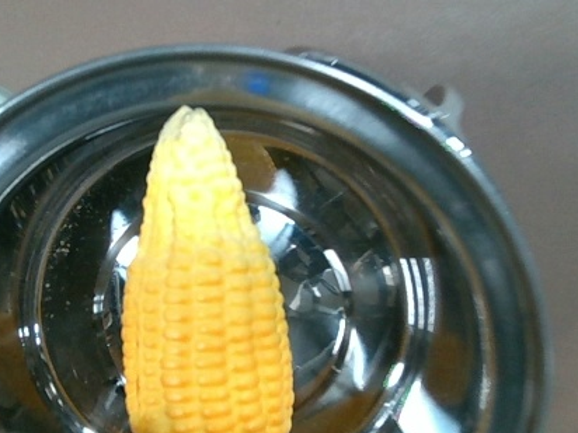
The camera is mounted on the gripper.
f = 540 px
Which is closer to the camera if you compare the pot at (x=473, y=342) and the corn at (x=204, y=342)? the corn
How far back from the lens is pixel (x=385, y=73)? I need it in millimeters. roughly 299 millimetres
Which one is less deep in the scene, pixel (x=557, y=358) or pixel (x=171, y=236)? pixel (x=171, y=236)
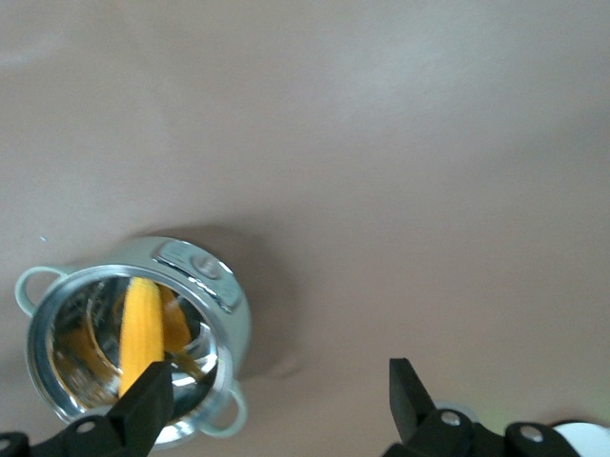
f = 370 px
How far back from the lens is the cob at (x=140, y=333)? I need it in millimeters. roughly 459 millimetres
Which one is less deep in the scene, pixel (x=149, y=283) or pixel (x=274, y=300)? pixel (x=149, y=283)
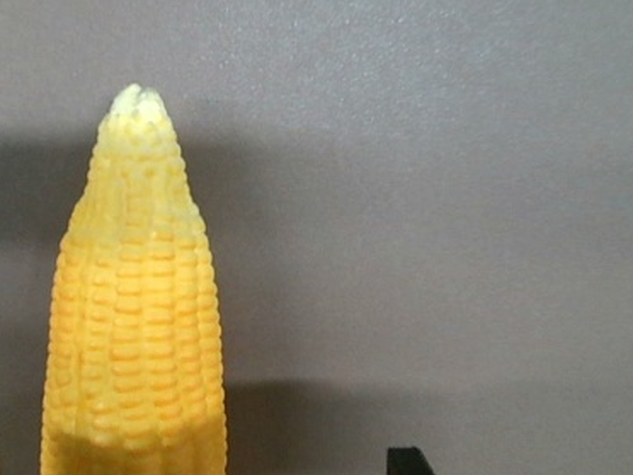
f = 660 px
How far back from the lens is the corn at (x=138, y=368)? I need it in millimeters. roughly 149 millimetres
